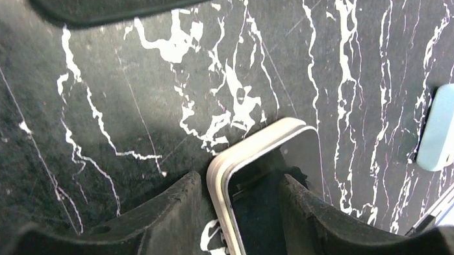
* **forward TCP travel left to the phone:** 0.018 metres
